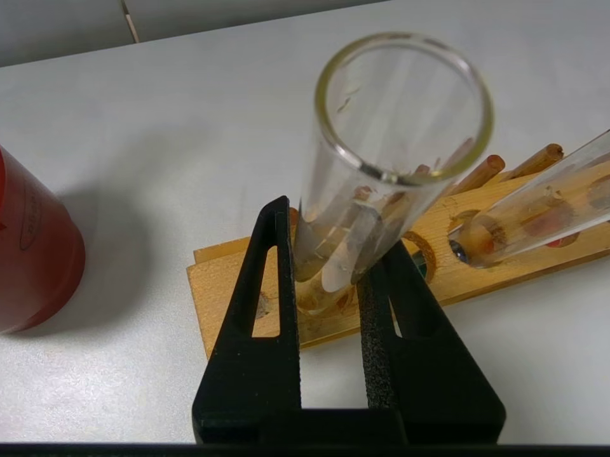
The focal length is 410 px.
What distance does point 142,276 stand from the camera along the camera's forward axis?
22.0cm

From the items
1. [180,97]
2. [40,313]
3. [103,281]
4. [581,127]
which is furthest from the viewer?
[581,127]

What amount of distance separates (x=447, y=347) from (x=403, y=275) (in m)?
0.022

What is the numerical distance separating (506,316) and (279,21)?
24.2 centimetres

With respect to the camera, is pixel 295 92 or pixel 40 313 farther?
pixel 295 92

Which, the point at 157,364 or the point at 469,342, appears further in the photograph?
the point at 469,342

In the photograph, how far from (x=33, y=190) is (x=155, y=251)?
79mm

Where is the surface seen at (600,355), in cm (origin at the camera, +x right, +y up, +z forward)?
(16.2, -7.0, 23.2)

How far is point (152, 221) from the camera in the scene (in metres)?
0.230

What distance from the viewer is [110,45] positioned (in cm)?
27.4

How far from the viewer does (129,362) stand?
205 mm

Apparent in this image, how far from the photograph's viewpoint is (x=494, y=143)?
0.271 metres

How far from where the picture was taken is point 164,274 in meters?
0.221

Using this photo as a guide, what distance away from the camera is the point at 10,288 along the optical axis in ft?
0.496

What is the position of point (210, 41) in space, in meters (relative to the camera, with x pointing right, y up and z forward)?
(-0.065, 0.129, 0.277)

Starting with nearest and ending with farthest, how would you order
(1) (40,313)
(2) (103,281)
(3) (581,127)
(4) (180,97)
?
1. (1) (40,313)
2. (2) (103,281)
3. (4) (180,97)
4. (3) (581,127)

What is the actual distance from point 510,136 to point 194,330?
23.2 centimetres

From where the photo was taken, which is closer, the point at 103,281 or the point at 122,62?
the point at 103,281

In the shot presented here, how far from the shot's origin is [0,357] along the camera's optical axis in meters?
0.200

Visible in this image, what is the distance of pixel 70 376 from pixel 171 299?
6.2 cm

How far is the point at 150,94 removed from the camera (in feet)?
0.847

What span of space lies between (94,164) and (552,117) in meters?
0.298

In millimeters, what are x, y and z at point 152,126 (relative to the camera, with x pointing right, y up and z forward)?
(-95, 64, 251)
